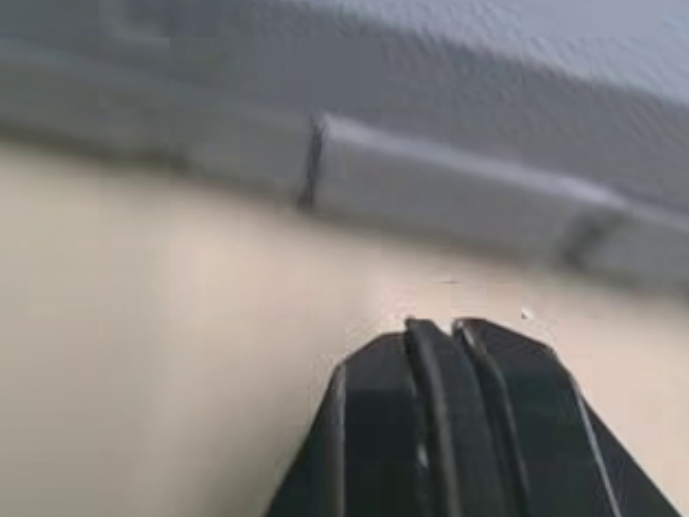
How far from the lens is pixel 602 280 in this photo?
12.6 centimetres

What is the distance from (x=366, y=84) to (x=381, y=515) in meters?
0.055

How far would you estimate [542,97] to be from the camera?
0.097 m

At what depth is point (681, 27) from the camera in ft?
0.319

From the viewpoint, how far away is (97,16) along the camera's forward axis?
0.099 metres

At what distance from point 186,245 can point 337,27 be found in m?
0.039

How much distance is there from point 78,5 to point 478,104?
47mm

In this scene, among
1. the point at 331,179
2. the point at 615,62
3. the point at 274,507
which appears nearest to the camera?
the point at 274,507

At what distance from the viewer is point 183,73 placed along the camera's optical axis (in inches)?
4.12

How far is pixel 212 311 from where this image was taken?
11.2 centimetres

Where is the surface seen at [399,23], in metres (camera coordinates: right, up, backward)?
(0.006, 0.025, -0.092)

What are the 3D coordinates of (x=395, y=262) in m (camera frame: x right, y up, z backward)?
(0.007, -0.001, -0.121)

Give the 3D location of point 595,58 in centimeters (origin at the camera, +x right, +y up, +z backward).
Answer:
(2.8, 2.2, -9.4)

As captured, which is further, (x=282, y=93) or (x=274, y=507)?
(x=282, y=93)

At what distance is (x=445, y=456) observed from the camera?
0.065 meters

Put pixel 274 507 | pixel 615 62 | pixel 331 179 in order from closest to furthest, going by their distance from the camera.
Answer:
1. pixel 274 507
2. pixel 615 62
3. pixel 331 179

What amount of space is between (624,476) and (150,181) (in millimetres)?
81

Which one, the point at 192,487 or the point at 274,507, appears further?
the point at 192,487

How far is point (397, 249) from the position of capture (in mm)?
122

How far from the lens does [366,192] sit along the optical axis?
0.116 metres

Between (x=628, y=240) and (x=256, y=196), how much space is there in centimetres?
5.2
